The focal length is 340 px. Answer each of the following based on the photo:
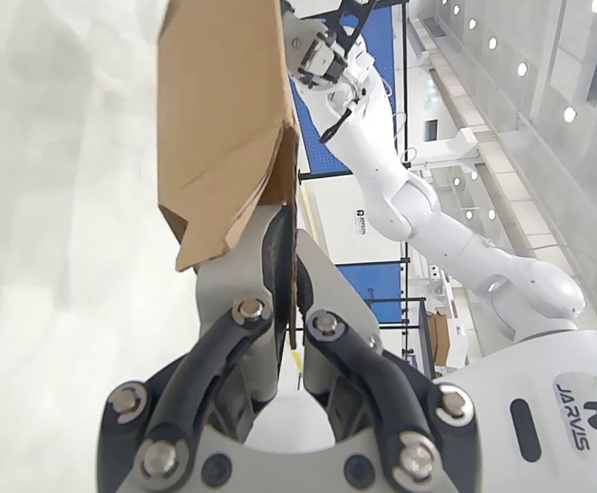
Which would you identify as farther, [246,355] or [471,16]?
[471,16]

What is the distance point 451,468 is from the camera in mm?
62

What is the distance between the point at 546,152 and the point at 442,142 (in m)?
1.58

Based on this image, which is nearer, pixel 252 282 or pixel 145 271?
pixel 252 282

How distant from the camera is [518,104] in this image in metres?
5.12

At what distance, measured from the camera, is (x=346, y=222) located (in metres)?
4.07

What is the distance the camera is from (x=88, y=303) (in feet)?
0.90

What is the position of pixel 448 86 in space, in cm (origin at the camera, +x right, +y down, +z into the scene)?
(274.9, -291.6, 599.7)

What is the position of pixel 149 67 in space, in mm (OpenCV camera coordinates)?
(-170, -203, 365)

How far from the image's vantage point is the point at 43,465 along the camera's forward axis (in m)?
0.23

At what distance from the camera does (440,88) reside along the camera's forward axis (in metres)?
6.05

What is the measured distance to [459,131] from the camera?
5.60 meters

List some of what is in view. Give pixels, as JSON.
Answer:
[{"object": "carton", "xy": [221, 95]}]

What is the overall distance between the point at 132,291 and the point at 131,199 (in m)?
0.09

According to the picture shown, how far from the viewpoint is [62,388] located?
247 mm

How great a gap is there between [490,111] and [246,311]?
676.8cm

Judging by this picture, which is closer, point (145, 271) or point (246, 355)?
point (246, 355)

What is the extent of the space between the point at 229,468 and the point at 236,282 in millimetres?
48
